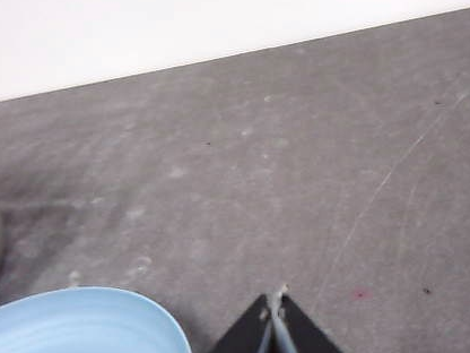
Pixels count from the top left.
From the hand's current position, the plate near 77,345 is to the left.
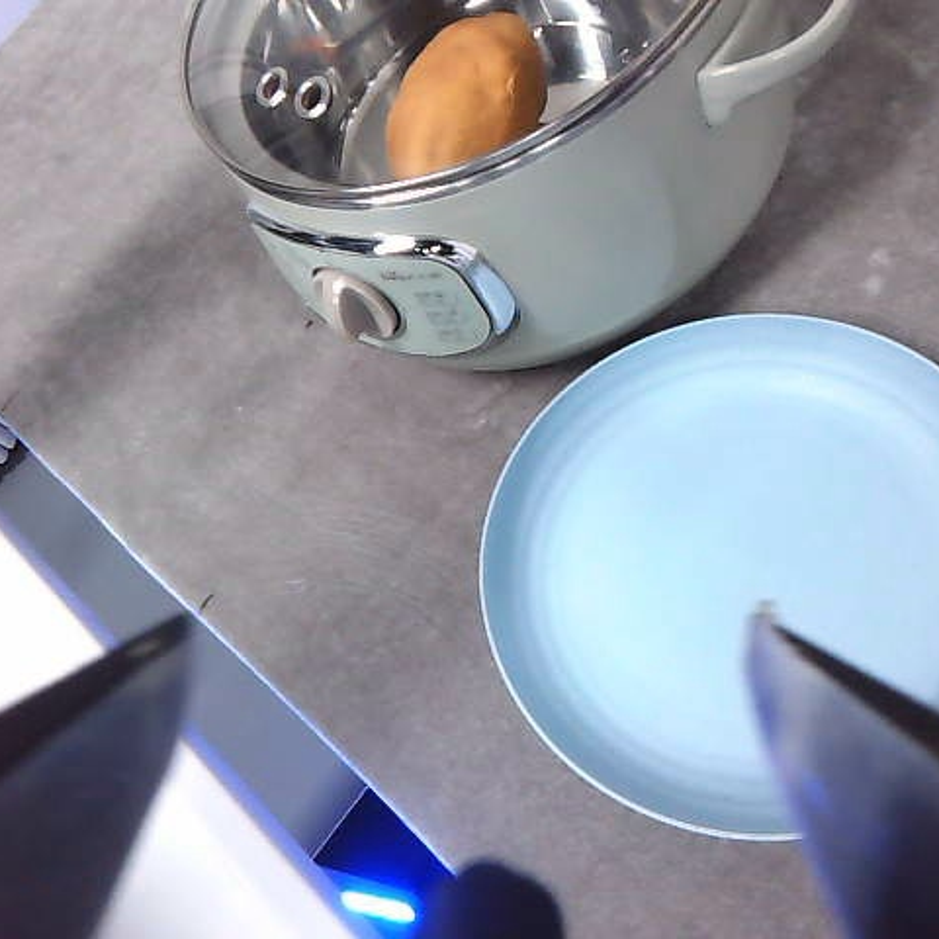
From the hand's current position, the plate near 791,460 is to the right.
